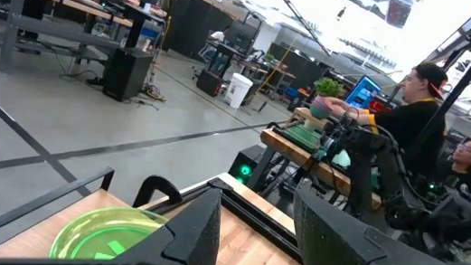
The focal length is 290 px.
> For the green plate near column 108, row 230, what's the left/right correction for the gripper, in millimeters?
150 mm left
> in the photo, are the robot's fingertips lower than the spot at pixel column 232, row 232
no
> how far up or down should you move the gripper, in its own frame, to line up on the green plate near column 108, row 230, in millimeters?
137 mm down
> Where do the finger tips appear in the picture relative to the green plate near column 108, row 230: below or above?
above
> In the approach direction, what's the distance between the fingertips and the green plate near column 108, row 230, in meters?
about 0.177 m
